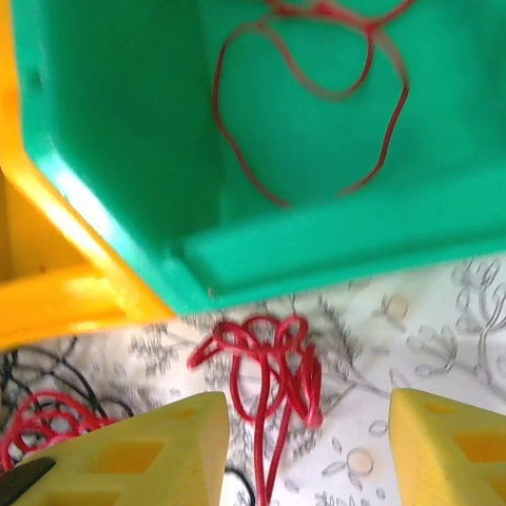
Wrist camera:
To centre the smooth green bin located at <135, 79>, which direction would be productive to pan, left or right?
left
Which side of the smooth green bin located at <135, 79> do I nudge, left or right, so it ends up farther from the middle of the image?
right
